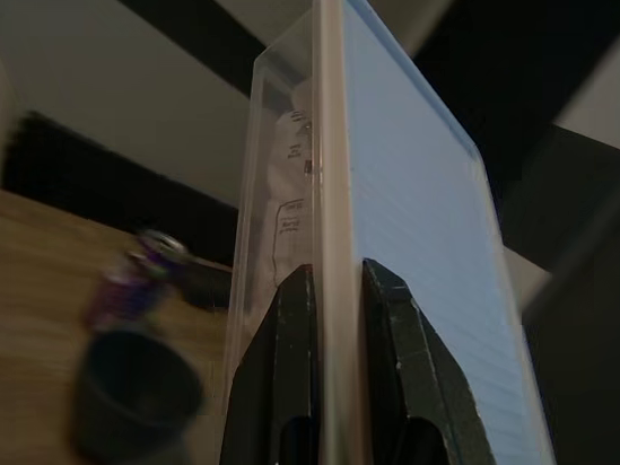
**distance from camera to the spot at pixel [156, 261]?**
I'd say 0.407 m.

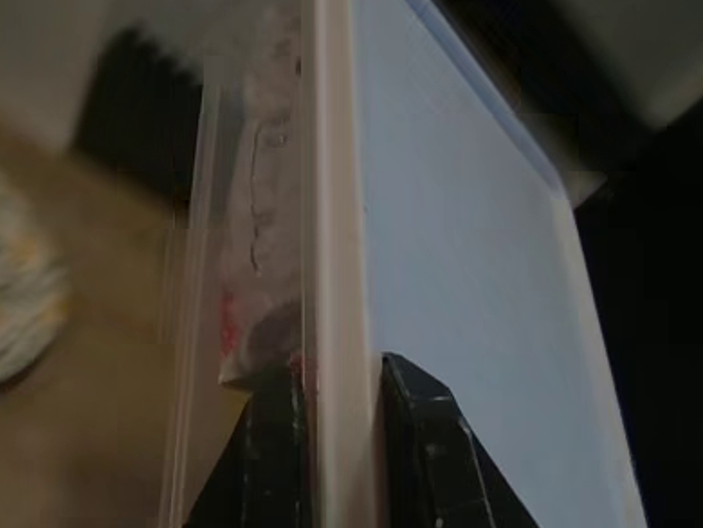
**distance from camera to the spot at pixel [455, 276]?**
I'd say 0.173 m.

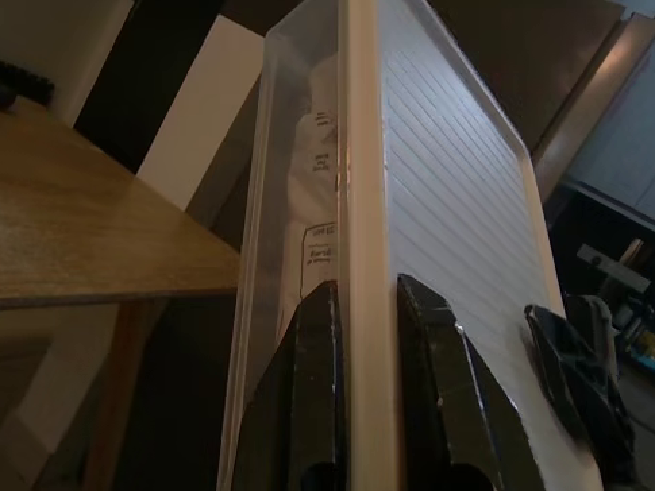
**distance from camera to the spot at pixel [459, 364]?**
I'd say 0.079 m.

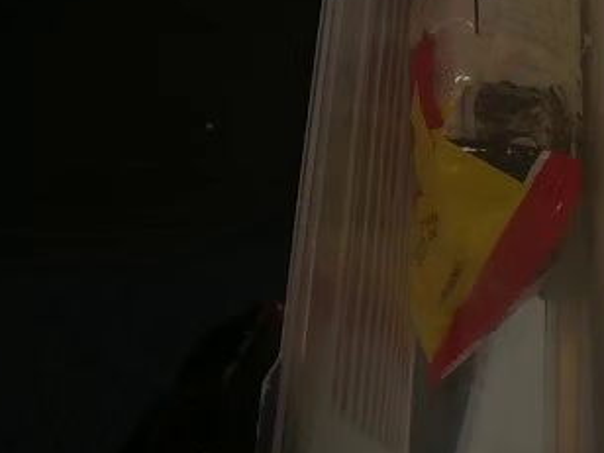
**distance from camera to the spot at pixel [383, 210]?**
I'd say 0.131 m.

